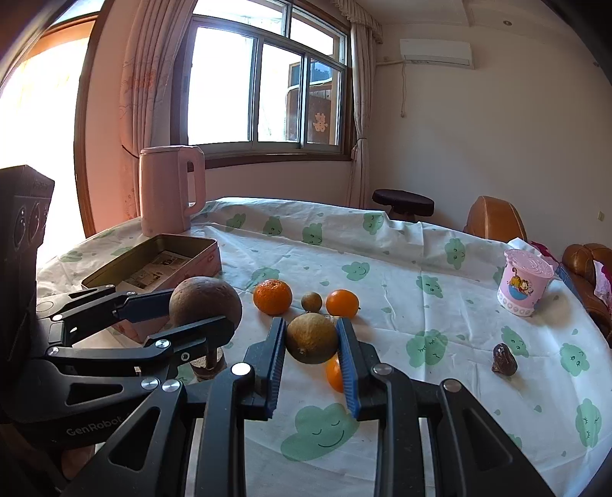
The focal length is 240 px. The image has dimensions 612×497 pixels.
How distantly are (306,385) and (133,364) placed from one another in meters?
0.156

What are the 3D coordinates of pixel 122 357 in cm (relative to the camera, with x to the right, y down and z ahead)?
(-8.0, 4.0, 7.1)

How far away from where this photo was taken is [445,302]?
308mm

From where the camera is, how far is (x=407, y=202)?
1.881 m

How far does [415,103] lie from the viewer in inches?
74.19

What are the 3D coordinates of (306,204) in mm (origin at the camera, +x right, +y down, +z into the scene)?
(-4, -134, 523)

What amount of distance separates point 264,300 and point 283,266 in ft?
0.404

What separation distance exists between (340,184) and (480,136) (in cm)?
161.6

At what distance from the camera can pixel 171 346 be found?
0.303 feet

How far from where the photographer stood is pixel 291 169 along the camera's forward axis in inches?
68.60

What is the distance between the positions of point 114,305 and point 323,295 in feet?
0.830

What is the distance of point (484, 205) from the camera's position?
1110 mm

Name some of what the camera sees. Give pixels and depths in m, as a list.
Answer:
- brownish-yellow fruit [312, 338]: 0.103 m
- small brown fruit [311, 301]: 0.281 m

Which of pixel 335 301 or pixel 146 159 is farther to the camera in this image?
pixel 146 159

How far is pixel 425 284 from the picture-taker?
1.156 feet

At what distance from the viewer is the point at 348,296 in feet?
0.897

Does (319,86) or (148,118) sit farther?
(319,86)

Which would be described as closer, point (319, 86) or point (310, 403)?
point (310, 403)
